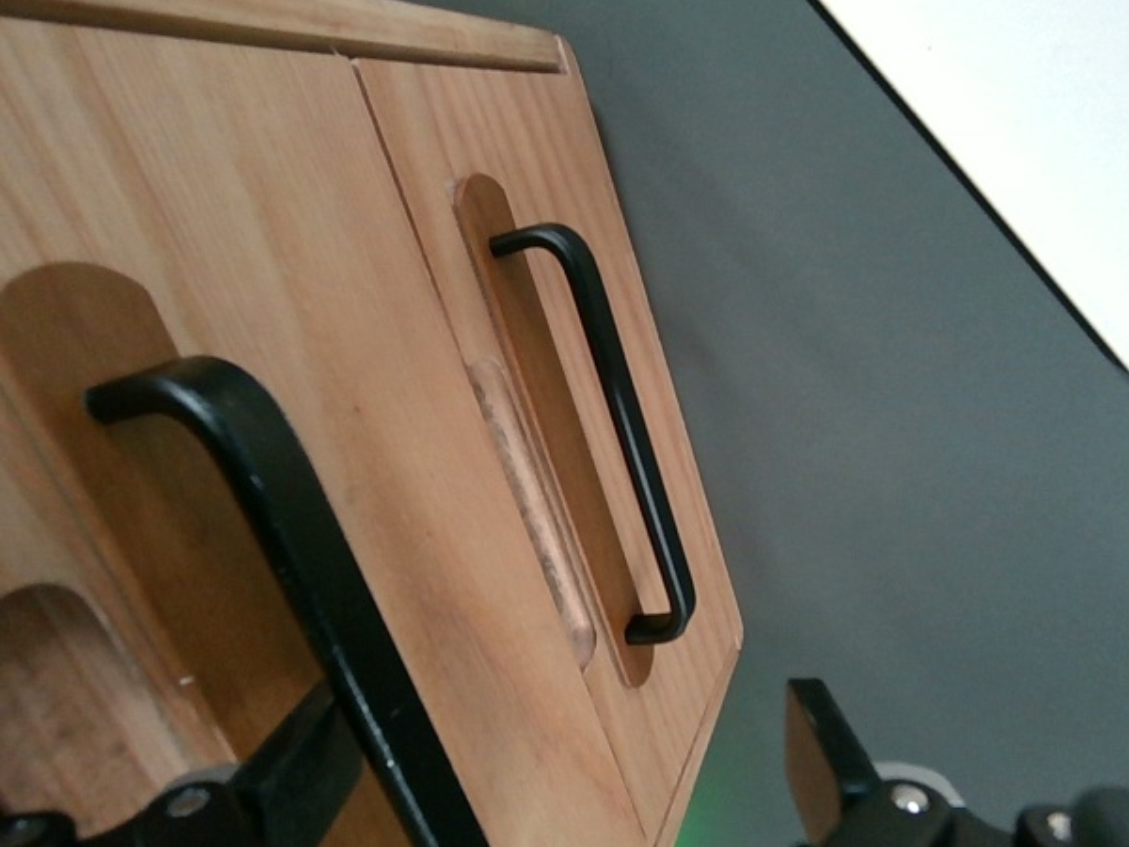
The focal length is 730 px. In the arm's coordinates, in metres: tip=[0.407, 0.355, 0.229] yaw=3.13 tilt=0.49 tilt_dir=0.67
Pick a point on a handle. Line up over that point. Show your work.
Handle: pixel (236, 418)
Going straight down, the gripper lands at: (781, 356)
Error right in the image ≈ -0.042 m
Error up in the image ≈ 0.069 m (measured in the arm's xy plane; from this camera angle, the point appears below the landing spot)
Image right, in the arm's axes = (cos(yaw), sin(yaw)) = (cos(3.13), sin(3.13)) = (-1.000, 0.012)
Image up, in the arm's axes = (-sin(yaw), cos(yaw)) = (-0.012, -1.000)
Move = error right · image right + error up · image up = -0.042 · (-1.000, 0.012) + 0.069 · (-0.012, -1.000) = (0.041, -0.070) m
Goal = tip + move = (0.407, 0.355) + (0.041, -0.070) = (0.448, 0.285) m
Distance to move = √(0.041² + (-0.070)²) = 0.081 m
Lined up before the move (within 0.02 m)? 0.081 ≥ 0.02, so no
